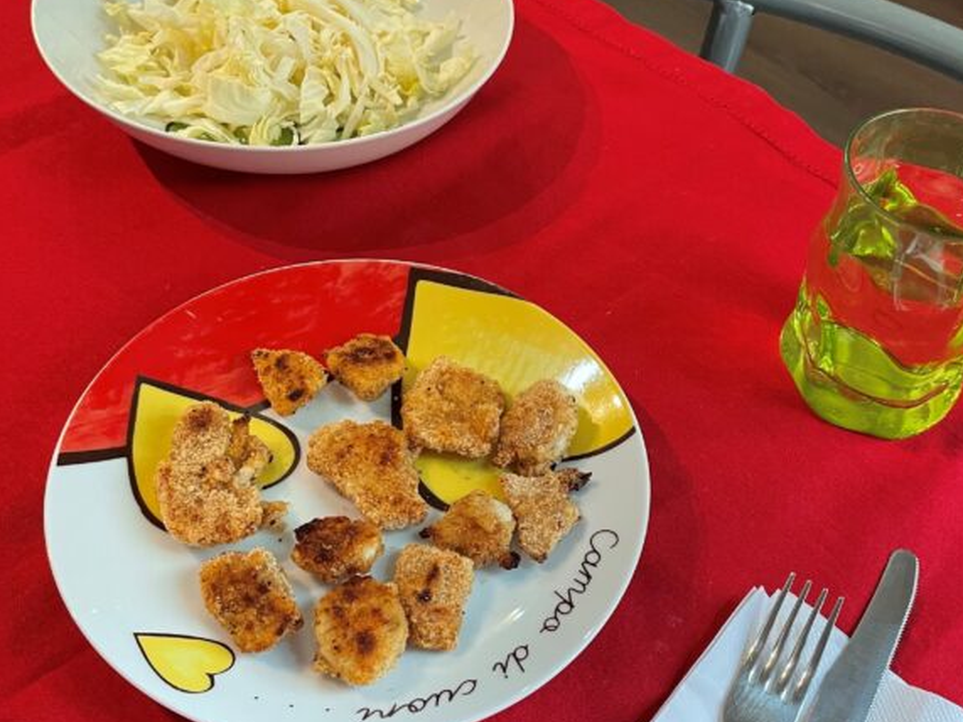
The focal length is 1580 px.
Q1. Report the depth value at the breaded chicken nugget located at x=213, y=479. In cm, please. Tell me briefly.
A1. Measured from the camera, the breaded chicken nugget located at x=213, y=479 is 63.6 cm away.

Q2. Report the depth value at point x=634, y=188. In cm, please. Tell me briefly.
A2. Measured from the camera, point x=634, y=188 is 82.6 cm away.

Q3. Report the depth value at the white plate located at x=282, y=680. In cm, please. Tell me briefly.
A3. Measured from the camera, the white plate located at x=282, y=680 is 60.4 cm away.

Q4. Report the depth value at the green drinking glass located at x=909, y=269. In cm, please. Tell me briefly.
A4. Measured from the camera, the green drinking glass located at x=909, y=269 is 67.4 cm away.

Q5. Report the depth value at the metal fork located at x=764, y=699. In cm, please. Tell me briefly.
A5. Measured from the camera, the metal fork located at x=764, y=699 is 62.4 cm away.

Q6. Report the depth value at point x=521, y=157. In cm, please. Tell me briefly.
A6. Measured from the camera, point x=521, y=157 is 83.4 cm away.

